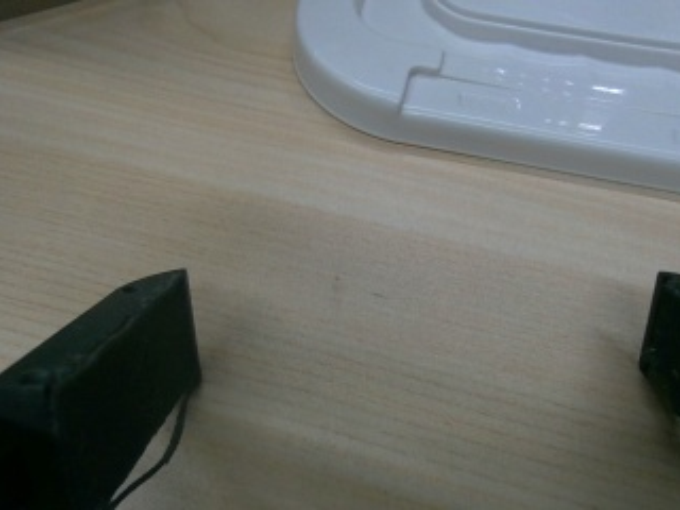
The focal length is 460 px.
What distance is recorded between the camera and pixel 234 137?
5.01 inches

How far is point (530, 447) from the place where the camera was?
3.44 inches

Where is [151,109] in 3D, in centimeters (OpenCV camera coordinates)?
(-5.3, -4.1, 13.4)

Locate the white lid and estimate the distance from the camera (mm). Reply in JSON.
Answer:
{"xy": [587, 81], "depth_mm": 120}

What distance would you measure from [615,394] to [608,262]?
3.1 cm

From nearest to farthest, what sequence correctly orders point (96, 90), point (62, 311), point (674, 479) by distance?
point (674, 479) → point (62, 311) → point (96, 90)

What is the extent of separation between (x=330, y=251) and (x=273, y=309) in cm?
1.9

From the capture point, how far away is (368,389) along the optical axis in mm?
94

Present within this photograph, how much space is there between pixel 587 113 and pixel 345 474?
10.3 cm

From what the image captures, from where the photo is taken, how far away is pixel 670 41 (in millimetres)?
119

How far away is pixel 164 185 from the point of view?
0.397ft

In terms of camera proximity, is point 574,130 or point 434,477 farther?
point 574,130

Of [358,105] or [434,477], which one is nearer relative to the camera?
[434,477]

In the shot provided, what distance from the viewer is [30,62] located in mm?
146

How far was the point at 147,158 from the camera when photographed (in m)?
0.126

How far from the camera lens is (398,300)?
0.103 meters

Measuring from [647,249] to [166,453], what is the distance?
0.115 metres

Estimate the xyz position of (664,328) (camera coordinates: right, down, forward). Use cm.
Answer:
(5.7, 1.3, 7.7)
